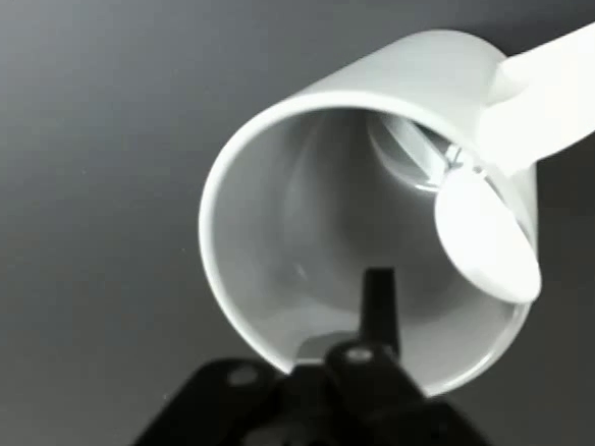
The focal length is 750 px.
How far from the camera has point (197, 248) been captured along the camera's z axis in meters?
0.359

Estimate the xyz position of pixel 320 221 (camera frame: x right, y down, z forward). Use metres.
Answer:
(0.008, -0.001, 0.255)

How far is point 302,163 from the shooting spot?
0.247 m

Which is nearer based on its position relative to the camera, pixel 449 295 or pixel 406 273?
pixel 449 295

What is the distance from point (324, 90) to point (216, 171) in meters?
0.033

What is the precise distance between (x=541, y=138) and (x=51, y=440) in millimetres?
371

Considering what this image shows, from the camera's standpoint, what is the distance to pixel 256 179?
0.686 feet

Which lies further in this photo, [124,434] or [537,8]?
[124,434]

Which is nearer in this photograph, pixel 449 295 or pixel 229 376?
pixel 229 376

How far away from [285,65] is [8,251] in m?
0.187

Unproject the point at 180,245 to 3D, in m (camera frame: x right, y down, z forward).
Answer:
(-0.054, 0.011, 0.362)

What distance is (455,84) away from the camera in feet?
0.641

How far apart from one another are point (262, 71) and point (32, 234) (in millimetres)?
157

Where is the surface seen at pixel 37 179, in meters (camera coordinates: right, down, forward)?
(-0.123, -0.021, 0.375)

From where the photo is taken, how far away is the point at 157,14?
12.48 inches

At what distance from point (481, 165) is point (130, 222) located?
0.234 meters

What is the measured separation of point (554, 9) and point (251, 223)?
0.139 m

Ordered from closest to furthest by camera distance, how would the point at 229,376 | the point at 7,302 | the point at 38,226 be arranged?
the point at 229,376, the point at 38,226, the point at 7,302

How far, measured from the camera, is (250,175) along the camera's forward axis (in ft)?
0.661

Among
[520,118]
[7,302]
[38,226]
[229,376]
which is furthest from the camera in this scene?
[7,302]

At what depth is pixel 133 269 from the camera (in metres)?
0.378

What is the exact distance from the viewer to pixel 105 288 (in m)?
0.390

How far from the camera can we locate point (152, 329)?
0.391 m
